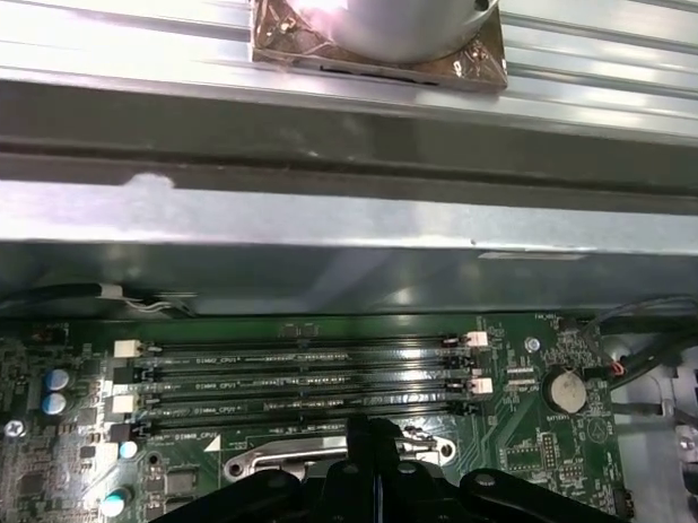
the spot at x=279, y=327 ↔ the spot at x=216, y=458 distance (inches) = 2.3
the spot at x=599, y=87 ↔ the spot at x=547, y=175 distance (inches) = 11.8
the spot at x=385, y=499 ↔ the spot at x=175, y=31 distance (inches) = 9.8
